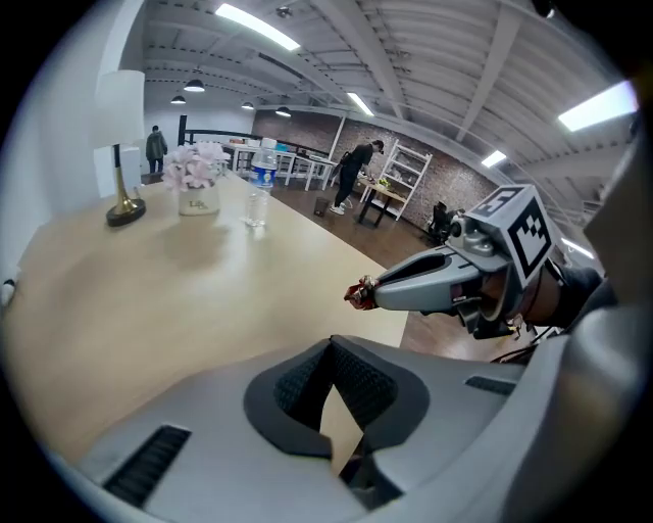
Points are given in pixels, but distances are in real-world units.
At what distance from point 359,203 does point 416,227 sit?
191.6 cm

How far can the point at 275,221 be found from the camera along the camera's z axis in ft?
1.480

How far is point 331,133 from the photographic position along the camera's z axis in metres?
4.338

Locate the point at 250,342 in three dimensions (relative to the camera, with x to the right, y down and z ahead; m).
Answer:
(-0.105, 0.117, 0.180)

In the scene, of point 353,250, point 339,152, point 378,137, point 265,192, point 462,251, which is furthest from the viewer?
point 339,152

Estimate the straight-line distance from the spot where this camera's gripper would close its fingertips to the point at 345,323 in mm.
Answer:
161

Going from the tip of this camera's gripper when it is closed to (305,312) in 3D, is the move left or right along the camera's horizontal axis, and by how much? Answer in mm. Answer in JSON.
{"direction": "left", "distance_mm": 46}

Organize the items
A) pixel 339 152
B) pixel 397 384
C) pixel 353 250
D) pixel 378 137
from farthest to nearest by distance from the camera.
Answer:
pixel 339 152
pixel 378 137
pixel 353 250
pixel 397 384

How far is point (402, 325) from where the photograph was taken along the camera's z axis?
0.291m

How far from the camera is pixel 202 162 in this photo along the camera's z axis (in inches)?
9.85

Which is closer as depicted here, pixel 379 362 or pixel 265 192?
pixel 379 362

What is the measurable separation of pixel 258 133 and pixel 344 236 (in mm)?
6712

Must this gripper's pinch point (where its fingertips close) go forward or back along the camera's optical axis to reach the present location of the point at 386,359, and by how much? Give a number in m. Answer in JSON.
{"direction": "back", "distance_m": 0.046}

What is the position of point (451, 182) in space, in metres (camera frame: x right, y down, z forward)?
(3.423, -2.062, 3.350)

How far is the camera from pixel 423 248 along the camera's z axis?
3.029 metres

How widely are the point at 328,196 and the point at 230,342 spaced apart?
3805mm

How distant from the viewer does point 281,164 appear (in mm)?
3735

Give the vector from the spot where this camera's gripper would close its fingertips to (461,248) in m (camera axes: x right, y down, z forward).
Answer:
(0.140, -0.062, 0.029)

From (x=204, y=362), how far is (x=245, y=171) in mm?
4034

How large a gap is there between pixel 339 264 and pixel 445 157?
200.01 inches

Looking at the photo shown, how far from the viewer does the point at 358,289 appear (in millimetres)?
153

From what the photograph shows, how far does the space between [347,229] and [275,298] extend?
230.5cm

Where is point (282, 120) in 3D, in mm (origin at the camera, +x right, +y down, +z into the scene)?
(-1774, -5294, 4673)

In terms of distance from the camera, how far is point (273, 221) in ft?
1.464

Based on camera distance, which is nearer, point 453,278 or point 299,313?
point 453,278

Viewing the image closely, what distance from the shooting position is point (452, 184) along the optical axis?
335.7 centimetres
